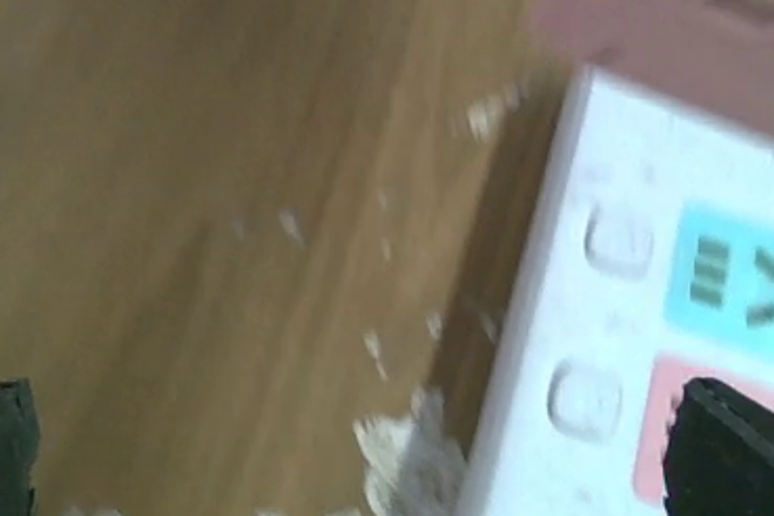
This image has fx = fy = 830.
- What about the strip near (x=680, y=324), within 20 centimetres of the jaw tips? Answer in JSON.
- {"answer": true}
